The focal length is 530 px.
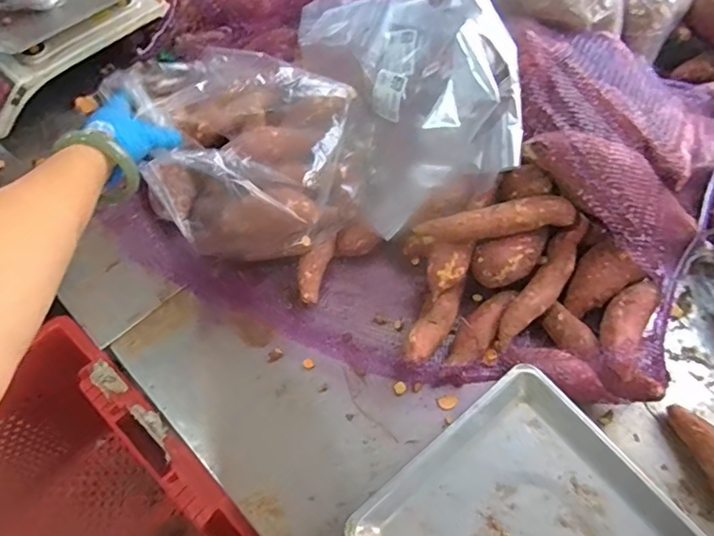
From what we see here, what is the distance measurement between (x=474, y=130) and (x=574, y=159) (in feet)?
0.372

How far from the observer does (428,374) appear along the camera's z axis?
0.614 m

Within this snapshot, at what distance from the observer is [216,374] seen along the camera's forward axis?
0.615 metres

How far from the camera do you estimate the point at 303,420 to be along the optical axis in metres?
0.589

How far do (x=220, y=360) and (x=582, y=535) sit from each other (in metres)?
0.411

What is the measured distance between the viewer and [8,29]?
0.776m

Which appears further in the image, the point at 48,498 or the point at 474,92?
the point at 48,498

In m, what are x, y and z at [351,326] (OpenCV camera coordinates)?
(-0.008, 0.072, 0.640)

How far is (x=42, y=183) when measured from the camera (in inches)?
16.30

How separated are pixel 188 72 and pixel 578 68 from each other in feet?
1.519

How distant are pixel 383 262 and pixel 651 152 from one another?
0.337m

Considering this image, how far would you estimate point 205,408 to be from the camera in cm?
59.9

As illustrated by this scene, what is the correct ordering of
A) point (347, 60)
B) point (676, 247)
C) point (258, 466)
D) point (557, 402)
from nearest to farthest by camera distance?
point (557, 402)
point (258, 466)
point (676, 247)
point (347, 60)

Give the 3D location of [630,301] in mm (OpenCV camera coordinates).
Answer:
(317, 39, 617)

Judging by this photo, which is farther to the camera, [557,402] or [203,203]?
[203,203]

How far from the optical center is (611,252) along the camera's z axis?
0.636m

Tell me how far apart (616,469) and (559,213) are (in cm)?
27.9

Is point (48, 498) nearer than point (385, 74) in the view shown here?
No

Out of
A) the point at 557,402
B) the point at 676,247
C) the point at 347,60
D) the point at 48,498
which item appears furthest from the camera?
the point at 48,498

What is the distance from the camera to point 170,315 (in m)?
0.644

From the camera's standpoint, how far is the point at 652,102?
63.0 cm

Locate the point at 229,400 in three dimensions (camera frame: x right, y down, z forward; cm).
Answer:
(-14.6, 15.3, 60.2)

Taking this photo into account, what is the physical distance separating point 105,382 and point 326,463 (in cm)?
29.6
